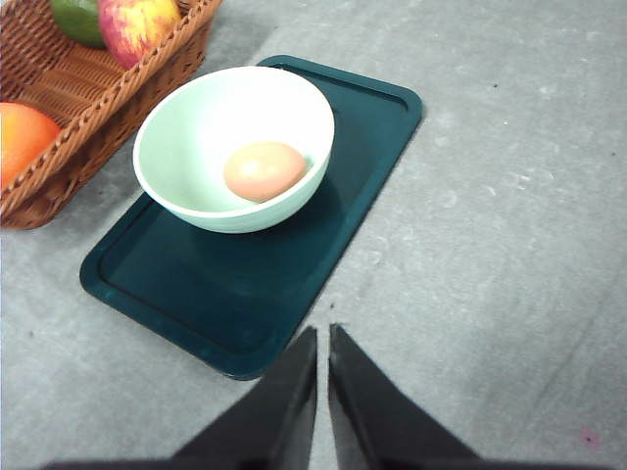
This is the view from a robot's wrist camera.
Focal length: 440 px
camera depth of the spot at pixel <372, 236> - 31.5 cm
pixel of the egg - <264, 169>
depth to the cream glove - not in view
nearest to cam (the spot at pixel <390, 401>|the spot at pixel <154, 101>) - the spot at pixel <390, 401>
